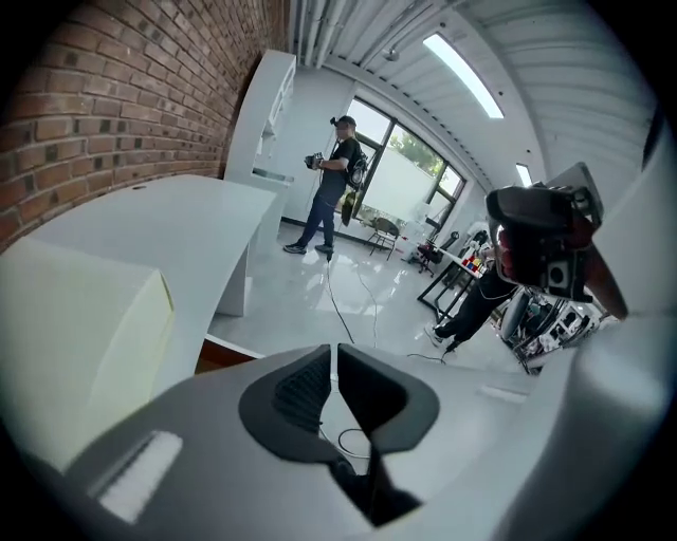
real distance pixel (353, 277) to pixel (292, 156) (meters) ... 2.19
closer: pixel (292, 156) or pixel (358, 305) ... pixel (358, 305)
depth to pixel (318, 197) (meters) ... 1.76
pixel (307, 250) / pixel (347, 245) distance (meters) ... 1.01
